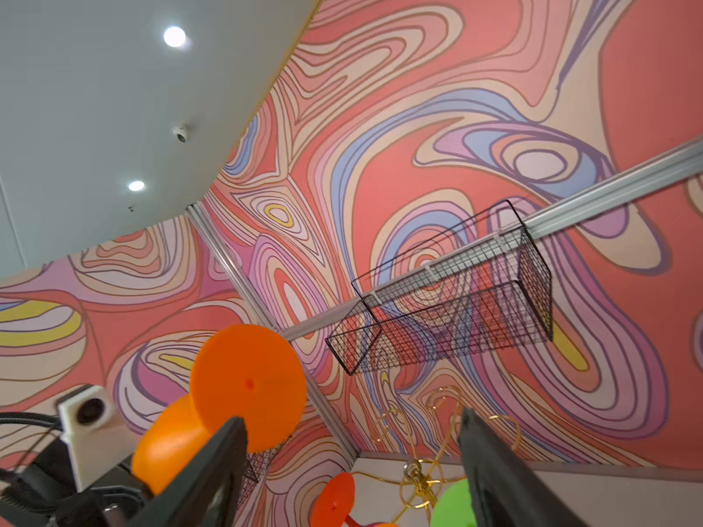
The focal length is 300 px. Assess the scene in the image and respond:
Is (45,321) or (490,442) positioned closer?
(490,442)

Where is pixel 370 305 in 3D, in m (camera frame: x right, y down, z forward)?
(0.043, 0.091, 0.689)

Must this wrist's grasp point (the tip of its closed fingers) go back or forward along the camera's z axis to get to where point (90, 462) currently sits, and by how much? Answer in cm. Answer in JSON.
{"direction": "forward", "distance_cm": 18.2}

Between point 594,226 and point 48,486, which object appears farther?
point 594,226

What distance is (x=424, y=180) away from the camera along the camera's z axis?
558 mm

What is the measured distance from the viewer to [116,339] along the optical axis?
0.723 m

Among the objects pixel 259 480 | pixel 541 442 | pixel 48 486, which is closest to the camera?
pixel 48 486

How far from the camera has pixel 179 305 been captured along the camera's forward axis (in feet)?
2.762

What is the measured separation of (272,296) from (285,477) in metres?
0.499

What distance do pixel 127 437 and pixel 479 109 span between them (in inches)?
24.20

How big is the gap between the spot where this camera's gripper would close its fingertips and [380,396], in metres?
0.839

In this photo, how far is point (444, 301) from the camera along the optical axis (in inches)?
24.44

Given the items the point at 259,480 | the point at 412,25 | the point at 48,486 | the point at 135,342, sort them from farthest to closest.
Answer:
the point at 259,480 → the point at 135,342 → the point at 412,25 → the point at 48,486

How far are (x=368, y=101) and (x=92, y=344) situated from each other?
80.3cm

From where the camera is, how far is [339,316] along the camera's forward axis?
79.4cm

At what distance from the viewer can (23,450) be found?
1.880ft

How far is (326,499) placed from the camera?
15.74 inches

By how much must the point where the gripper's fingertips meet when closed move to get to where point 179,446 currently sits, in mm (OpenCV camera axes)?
(-128, 77, 124)

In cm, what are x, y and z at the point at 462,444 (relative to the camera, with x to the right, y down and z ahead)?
(3.5, 5.4, 9.4)

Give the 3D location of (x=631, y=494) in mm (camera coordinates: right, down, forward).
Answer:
(468, 359, 494)

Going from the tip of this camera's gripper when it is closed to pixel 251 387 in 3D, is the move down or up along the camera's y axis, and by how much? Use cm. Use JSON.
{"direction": "down", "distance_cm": 2.0}

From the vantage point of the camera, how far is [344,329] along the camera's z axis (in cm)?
83.0

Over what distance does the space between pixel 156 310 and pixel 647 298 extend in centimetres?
103.9

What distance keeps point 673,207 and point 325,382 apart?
2.945ft

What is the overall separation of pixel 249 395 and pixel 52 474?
298 mm

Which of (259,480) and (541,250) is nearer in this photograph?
(541,250)

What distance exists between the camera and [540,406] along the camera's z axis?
1.979 ft
